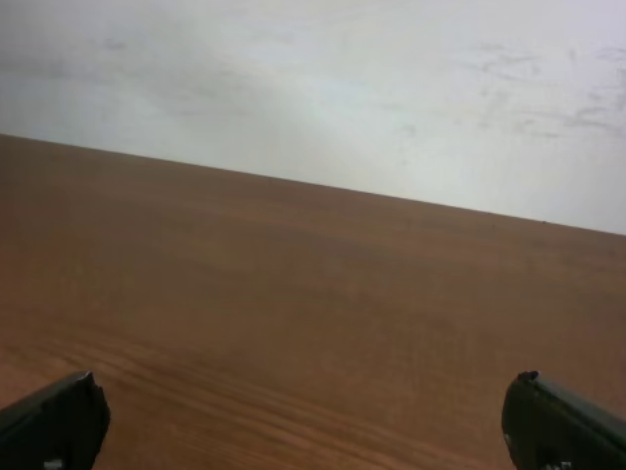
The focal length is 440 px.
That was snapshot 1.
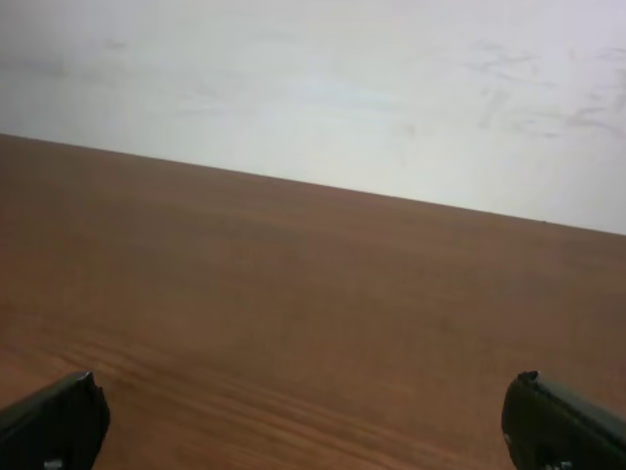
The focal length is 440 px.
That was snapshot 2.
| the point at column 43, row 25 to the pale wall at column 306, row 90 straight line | 440 millimeters |
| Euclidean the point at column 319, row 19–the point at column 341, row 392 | 457 millimeters |
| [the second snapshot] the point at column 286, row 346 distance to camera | 349 millimeters |
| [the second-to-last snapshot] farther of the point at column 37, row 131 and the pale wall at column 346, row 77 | The point at column 37, row 131 |
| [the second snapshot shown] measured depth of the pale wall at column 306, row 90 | 598 millimeters |
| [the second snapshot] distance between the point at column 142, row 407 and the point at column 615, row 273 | 489 millimeters |
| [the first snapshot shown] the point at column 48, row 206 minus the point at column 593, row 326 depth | 148 millimeters |
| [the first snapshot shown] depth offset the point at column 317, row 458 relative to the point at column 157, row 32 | -354 millimeters |
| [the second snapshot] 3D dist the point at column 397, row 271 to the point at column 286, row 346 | 162 millimeters |
